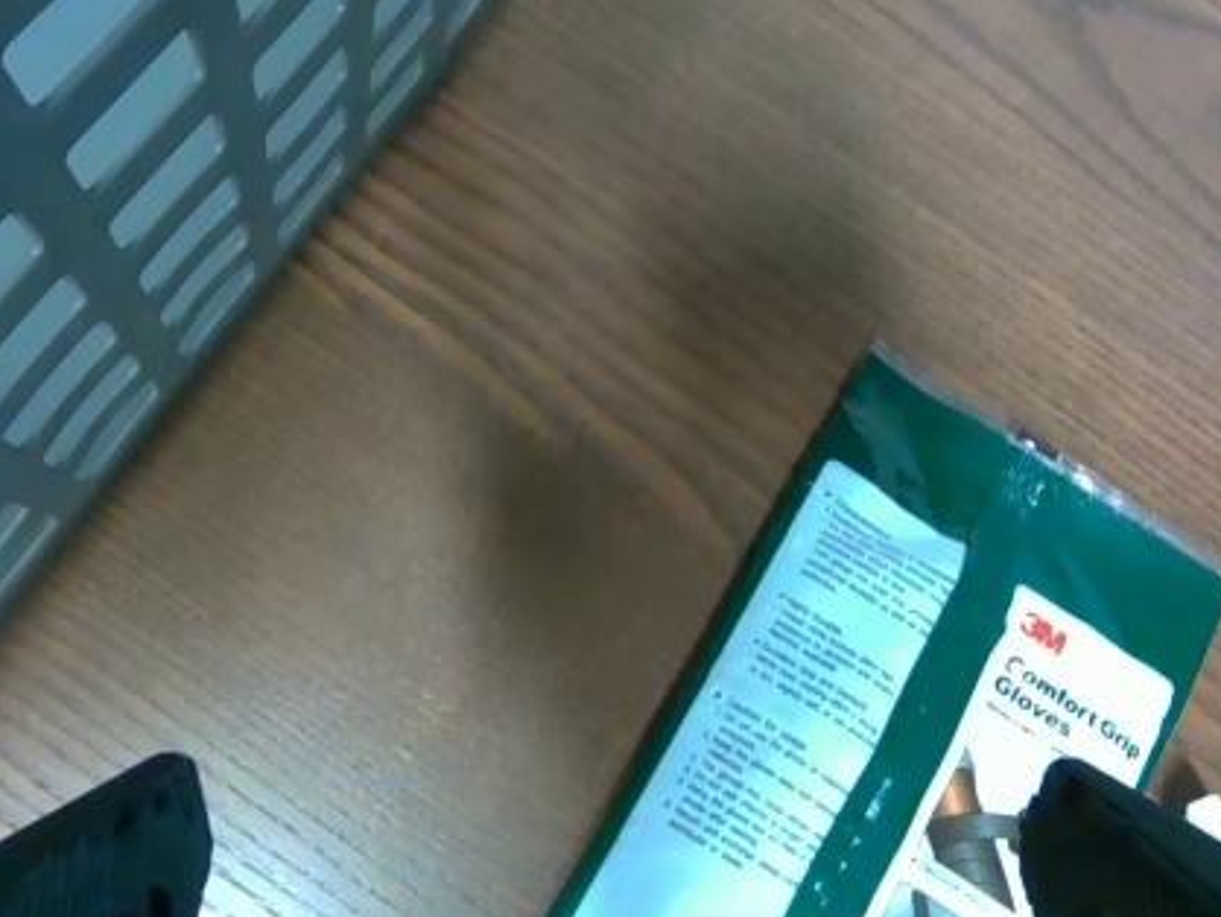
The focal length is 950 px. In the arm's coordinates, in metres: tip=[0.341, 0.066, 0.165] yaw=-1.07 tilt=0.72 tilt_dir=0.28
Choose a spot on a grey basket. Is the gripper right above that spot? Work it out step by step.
Grey basket: pixel (16, 141)
Going straight down, the gripper lands at: (483, 749)
Gap right in the picture ≈ -0.071 m
Gap up in the picture ≈ 0.078 m
Picture right, in the arm's axes = (cos(yaw), sin(yaw)) = (cos(-1.07), sin(-1.07)) = (0.480, -0.877)
Picture up, in the arm's axes = (-sin(yaw), cos(yaw)) = (0.877, 0.480)
Move = gap right × picture right + gap up × picture up = -0.071 × (0.480, -0.877) + 0.078 × (0.877, 0.480) = (0.034, 0.100) m
Target = tip + move = (0.341, 0.066) + (0.034, 0.100) = (0.375, 0.166) m
Distance to move = √(0.034² + 0.100²) = 0.106 m
Lined up (within 0.02 m)? 0.106 ≥ 0.02, so no
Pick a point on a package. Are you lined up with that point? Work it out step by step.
Package: pixel (965, 623)
Going straight down, the gripper lands at: (483, 749)
Gap right in the picture ≈ 0.139 m
Gap up in the picture ≈ 0.037 m
Picture right, in the arm's axes = (cos(yaw), sin(yaw)) = (cos(-1.07), sin(-1.07)) = (0.480, -0.877)
Picture up, in the arm's axes = (-sin(yaw), cos(yaw)) = (0.877, 0.480)
Move = gap right × picture right + gap up × picture up = 0.139 × (0.480, -0.877) + 0.037 × (0.877, 0.480) = (0.099, -0.104) m
Target = tip + move = (0.341, 0.066) + (0.099, -0.104) = (0.440, -0.038) m
Distance to move = √(0.099² + (-0.104)²) = 0.144 m
Lined up (within 0.02 m)? 0.144 ≥ 0.02, so no
